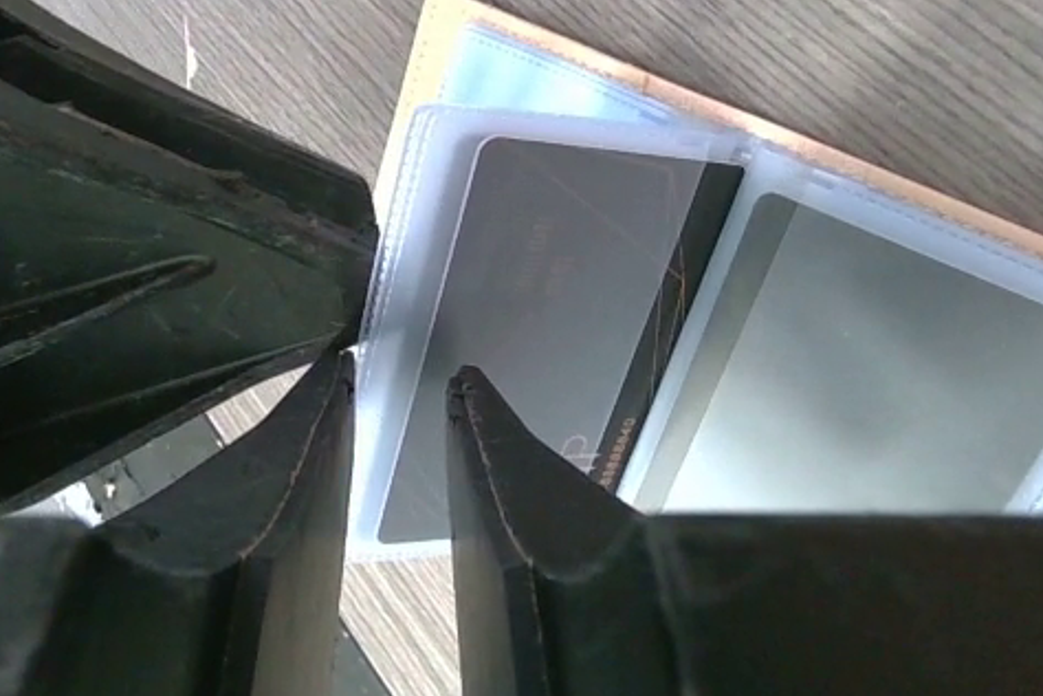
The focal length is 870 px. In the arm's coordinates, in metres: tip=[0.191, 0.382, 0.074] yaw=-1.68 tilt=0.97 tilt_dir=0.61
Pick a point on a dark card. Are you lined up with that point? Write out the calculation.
Dark card: pixel (553, 296)
Going straight down, the gripper lands at: (396, 376)
Error right in the picture ≈ 0.019 m
Error up in the picture ≈ 0.015 m
Picture right, in the arm's axes = (cos(yaw), sin(yaw)) = (cos(-1.68), sin(-1.68)) = (-0.109, -0.994)
Picture up, in the arm's axes = (-sin(yaw), cos(yaw)) = (0.994, -0.109)
Move = error right * picture right + error up * picture up = 0.019 * (-0.109, -0.994) + 0.015 * (0.994, -0.109) = (0.013, -0.021) m
Target = tip + move = (0.191, 0.382) + (0.013, -0.021) = (0.204, 0.361) m
Length of the move = sqrt(0.013^2 + (-0.021)^2) = 0.025 m
Lined up (within 0.02 m)? 0.025 >= 0.02, so no
